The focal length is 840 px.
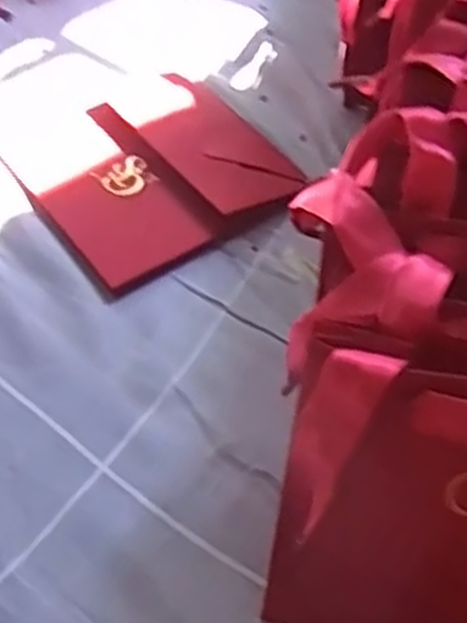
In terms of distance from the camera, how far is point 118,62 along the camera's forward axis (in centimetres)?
61.4

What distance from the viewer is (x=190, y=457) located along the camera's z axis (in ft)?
1.273

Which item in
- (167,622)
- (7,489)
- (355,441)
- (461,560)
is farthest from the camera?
(7,489)

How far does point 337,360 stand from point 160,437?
0.524 feet

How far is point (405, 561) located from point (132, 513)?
0.128 m

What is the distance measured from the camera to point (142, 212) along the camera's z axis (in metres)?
0.485

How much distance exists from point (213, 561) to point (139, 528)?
1.48 inches

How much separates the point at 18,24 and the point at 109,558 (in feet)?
1.386

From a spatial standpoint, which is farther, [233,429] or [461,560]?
[233,429]

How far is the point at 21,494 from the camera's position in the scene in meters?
0.376

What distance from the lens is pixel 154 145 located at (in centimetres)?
50.8

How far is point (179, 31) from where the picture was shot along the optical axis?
2.058 ft

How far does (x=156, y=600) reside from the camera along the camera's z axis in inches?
13.53

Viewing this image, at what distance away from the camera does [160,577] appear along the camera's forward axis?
35.0cm

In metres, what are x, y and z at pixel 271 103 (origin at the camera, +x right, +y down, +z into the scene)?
(0.025, -0.137, 0.562)

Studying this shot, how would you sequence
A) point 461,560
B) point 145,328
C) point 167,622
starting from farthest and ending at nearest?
point 145,328 > point 167,622 > point 461,560

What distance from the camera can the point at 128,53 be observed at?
61.7 centimetres

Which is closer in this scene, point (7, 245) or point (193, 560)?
point (193, 560)

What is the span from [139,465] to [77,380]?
5.8 centimetres

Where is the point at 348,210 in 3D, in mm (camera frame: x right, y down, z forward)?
(41, -36, 300)

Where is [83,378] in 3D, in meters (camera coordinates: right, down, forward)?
(-0.074, 0.033, 0.418)

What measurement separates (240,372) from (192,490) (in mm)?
66
